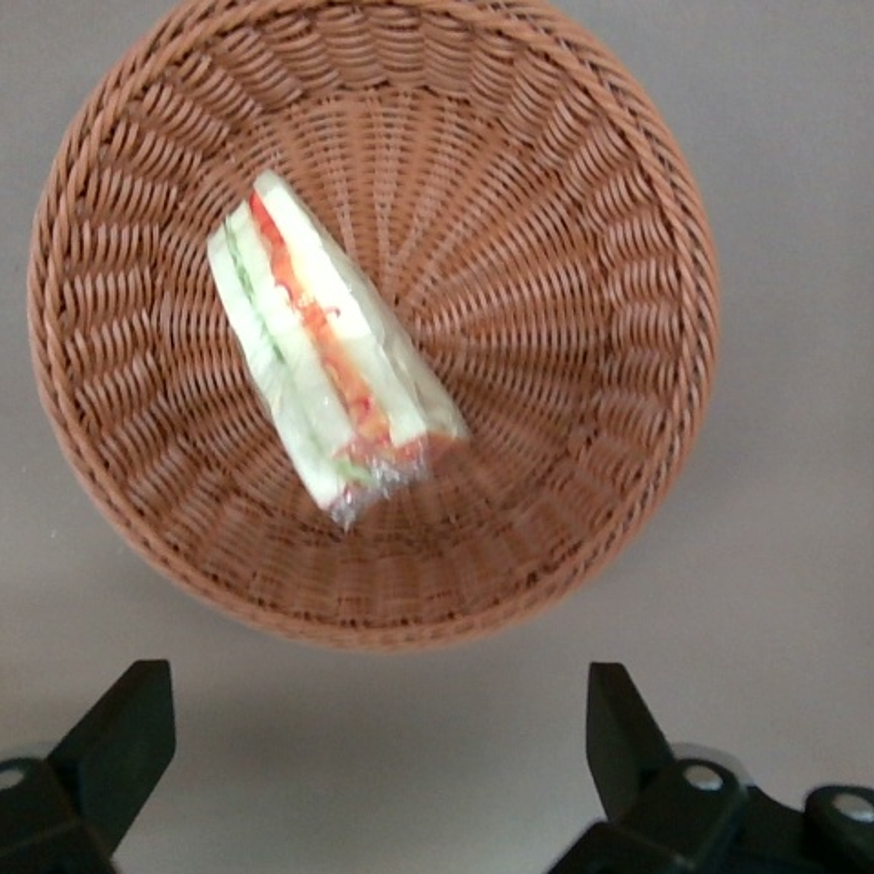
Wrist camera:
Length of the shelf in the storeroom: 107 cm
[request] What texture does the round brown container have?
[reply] It has a woven, wicker-like texture with strands radiating out from its centre.
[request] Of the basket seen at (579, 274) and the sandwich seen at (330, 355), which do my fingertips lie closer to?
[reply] the sandwich
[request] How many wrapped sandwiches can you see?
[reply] I can see one wrapped sandwich.
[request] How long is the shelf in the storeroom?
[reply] The shelf in the storeroom is 107 cm long.
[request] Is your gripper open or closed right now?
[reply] It's open.
